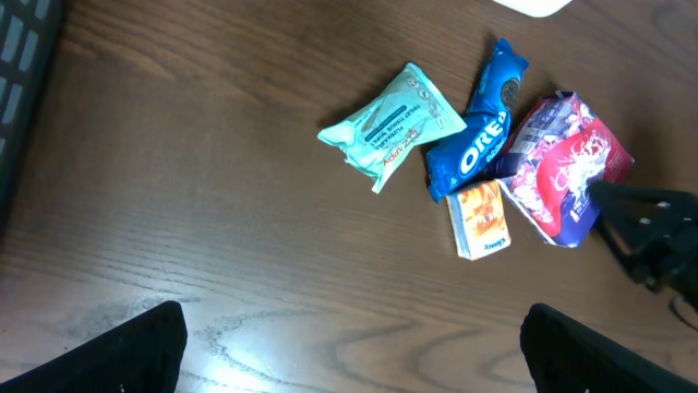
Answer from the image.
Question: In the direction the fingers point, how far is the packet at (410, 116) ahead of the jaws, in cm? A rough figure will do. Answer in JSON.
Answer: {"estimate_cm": 25}

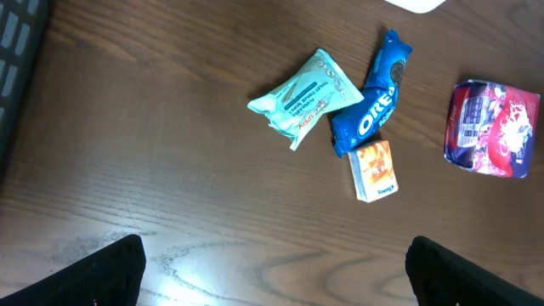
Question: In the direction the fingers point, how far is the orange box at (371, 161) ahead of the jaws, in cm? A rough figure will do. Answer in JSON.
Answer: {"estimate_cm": 25}

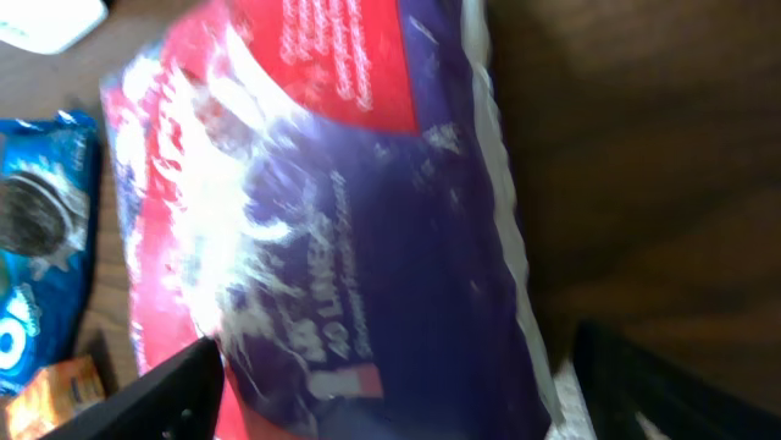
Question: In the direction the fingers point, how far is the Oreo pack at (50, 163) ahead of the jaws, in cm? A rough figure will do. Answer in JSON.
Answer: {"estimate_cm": 14}

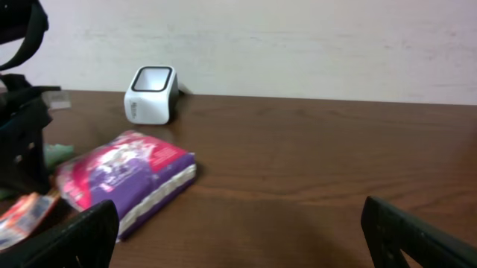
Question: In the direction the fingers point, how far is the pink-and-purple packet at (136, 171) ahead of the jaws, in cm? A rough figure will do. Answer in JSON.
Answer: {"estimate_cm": 16}

